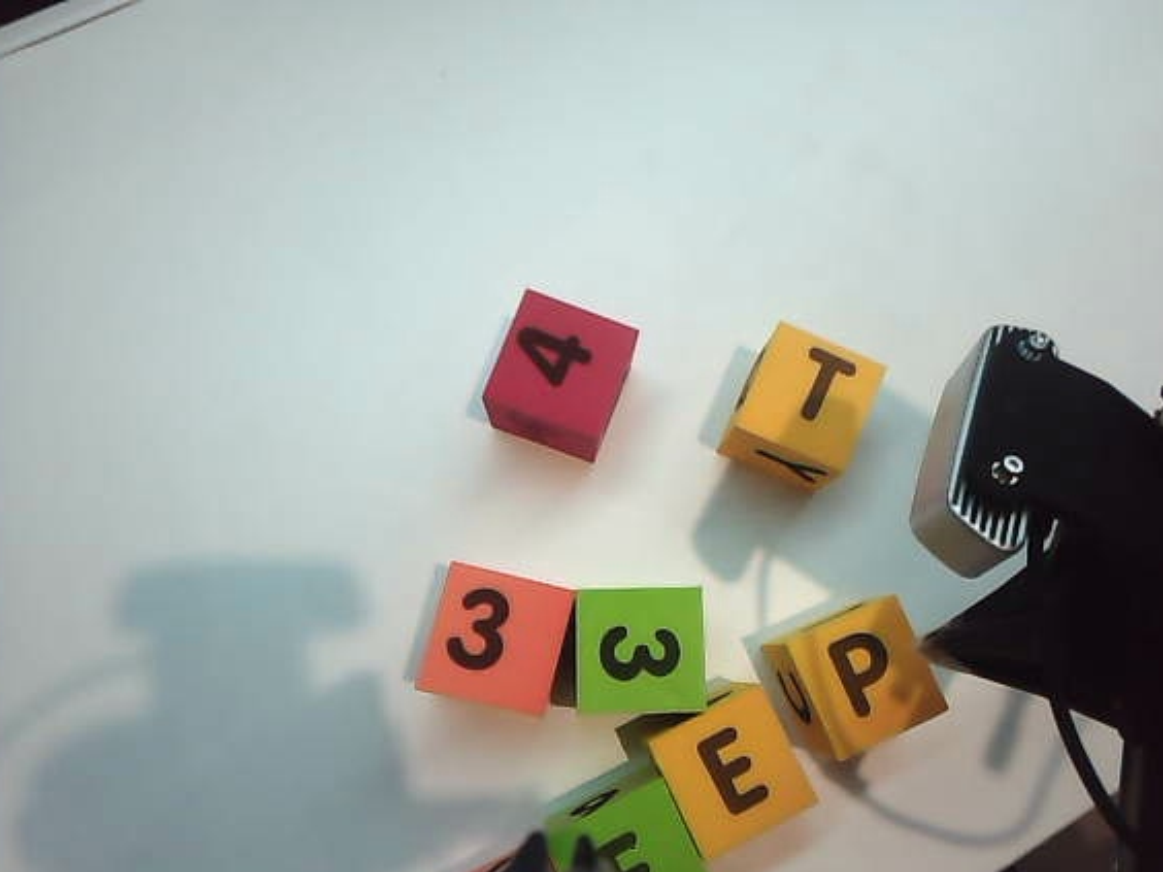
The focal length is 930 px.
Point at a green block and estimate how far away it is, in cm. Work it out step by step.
Pixel: (638, 633)
Edges: (579, 651), (704, 648)
Span in pixels = sqrt((704 - 579)**2 + (651 - 648)**2) = 125 px
True span ~ 4.9 cm
Distance from the camera = focal length * true span / span in pixels = 930 * 4.9 / 125 = 36.5 cm
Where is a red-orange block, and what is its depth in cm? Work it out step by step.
Pixel: (500, 627)
Edges: (479, 701), (512, 575)
Span in pixels = sqrt((512 - 479)**2 + (701 - 575)**2) = 130 px
True span ~ 4.9 cm
Distance from the camera = focal length * true span / span in pixels = 930 * 4.9 / 130 = 35.1 cm
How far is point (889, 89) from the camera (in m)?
0.48
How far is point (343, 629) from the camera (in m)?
0.41
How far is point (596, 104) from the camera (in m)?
0.46
